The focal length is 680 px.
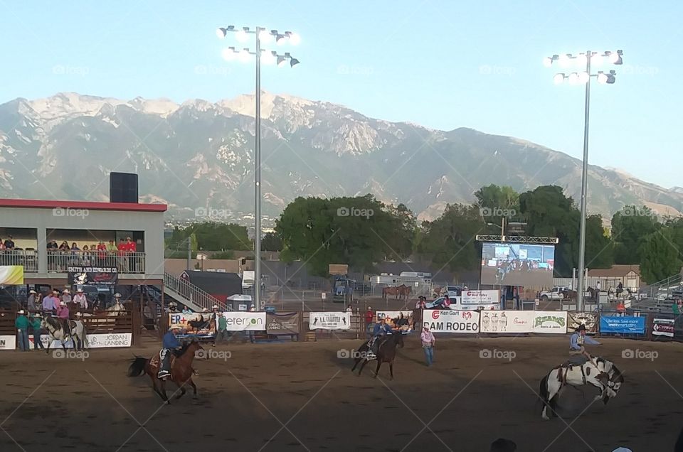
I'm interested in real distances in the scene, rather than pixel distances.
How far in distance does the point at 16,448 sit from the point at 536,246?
28262 millimetres

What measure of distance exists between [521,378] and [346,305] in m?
26.9

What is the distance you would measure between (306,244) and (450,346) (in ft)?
161

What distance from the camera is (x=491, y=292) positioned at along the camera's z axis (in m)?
36.4

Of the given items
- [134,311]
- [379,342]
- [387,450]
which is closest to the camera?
[387,450]

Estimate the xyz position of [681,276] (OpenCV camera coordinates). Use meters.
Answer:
(28.92, 4.26, 58.00)

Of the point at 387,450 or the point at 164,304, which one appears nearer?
the point at 387,450

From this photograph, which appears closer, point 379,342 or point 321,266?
point 379,342

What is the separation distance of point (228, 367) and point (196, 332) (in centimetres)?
499

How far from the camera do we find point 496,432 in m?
12.9

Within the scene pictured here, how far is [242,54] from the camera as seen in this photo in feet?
88.1

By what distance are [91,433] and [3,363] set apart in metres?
9.56

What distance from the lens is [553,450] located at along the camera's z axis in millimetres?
11680

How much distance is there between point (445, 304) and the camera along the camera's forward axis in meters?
32.6

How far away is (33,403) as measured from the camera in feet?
49.8

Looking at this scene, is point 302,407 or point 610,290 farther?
point 610,290

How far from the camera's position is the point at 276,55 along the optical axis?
2739 centimetres

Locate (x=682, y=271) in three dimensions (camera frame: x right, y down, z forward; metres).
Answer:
(34.23, 4.53, 68.50)

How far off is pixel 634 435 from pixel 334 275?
5930cm

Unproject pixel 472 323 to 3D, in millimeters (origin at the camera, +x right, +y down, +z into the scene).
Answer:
(5339, 3979, 27766)

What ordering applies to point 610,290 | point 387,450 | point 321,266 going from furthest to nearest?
point 321,266 → point 610,290 → point 387,450

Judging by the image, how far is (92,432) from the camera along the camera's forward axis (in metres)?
12.8

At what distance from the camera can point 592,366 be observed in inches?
562
